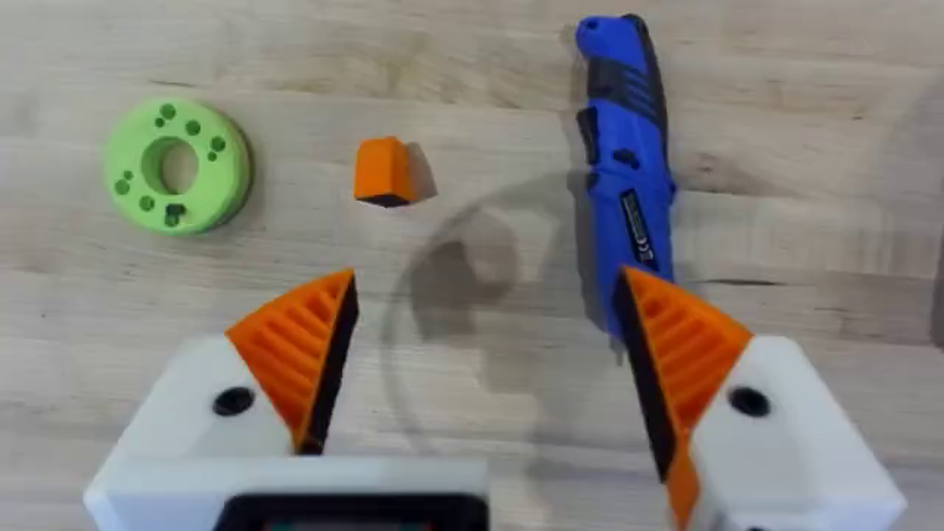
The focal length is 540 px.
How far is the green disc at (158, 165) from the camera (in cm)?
33.9
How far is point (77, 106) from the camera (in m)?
0.368
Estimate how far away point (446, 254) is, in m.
0.367
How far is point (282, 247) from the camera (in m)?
0.369
